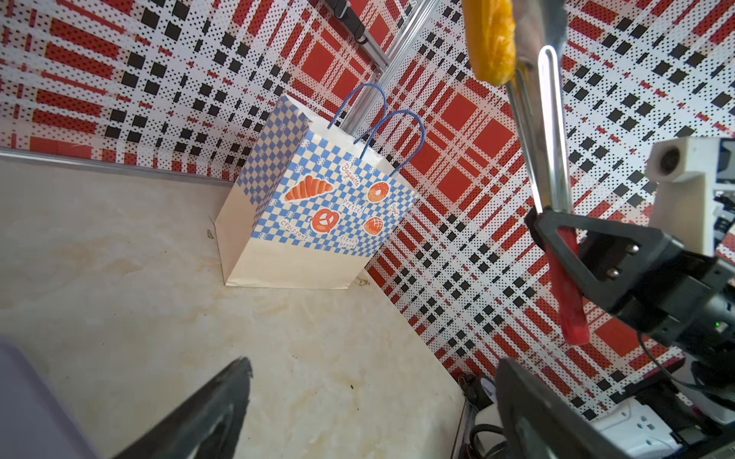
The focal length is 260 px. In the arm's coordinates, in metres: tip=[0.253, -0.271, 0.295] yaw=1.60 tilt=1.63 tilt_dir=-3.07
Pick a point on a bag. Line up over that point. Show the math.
Bag: pixel (317, 203)
Where the gripper would land: below the image
Error right in the image: about -0.043 m
Error up in the image: about 0.325 m
Image right, in the arm's axes = (cos(yaw), sin(yaw)) = (cos(1.60), sin(1.60)) = (-0.029, 1.000)
Image up, in the arm's axes = (-sin(yaw), cos(yaw)) = (-1.000, -0.029)
Move = error right * image right + error up * image up = -0.043 * (-0.029, 1.000) + 0.325 * (-1.000, -0.029) = (-0.324, -0.052) m
New position = tip + move = (0.253, -0.271) + (-0.324, -0.052) = (-0.071, -0.323) m
Distance to move = sqrt((-0.324)^2 + (-0.052)^2) = 0.328 m
Already lined up (within 0.02 m)? 0.328 >= 0.02, so no
